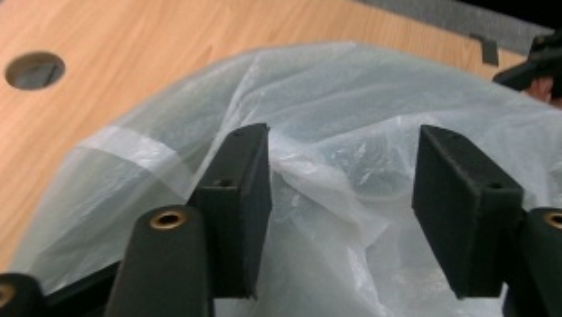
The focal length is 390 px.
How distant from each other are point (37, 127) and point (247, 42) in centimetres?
21.4

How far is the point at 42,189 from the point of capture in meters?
0.33

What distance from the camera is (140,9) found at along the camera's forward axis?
450 millimetres

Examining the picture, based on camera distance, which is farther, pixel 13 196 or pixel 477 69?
pixel 477 69

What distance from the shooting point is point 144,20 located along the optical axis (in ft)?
1.45

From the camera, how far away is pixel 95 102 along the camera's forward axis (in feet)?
1.25

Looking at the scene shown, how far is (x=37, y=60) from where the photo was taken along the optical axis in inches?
15.81

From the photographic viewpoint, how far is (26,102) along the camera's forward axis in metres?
0.37

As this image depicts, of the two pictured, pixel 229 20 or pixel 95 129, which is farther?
pixel 229 20

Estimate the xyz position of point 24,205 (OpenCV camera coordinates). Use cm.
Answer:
(-19.6, 3.7, 32.2)

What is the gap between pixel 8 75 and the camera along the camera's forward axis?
1.282 ft

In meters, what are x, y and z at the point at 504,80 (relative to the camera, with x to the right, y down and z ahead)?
(0.174, -0.061, 0.290)

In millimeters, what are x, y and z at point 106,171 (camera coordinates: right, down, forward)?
(-51, 4, 122)

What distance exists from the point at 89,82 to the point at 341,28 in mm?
275

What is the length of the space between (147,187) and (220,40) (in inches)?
13.30

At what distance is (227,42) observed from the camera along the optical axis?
434mm

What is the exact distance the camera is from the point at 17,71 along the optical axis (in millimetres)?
393

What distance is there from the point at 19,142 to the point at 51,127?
2.6 centimetres

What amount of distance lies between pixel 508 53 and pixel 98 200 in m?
0.51

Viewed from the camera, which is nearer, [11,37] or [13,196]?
[13,196]

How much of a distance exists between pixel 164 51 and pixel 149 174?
1.068ft
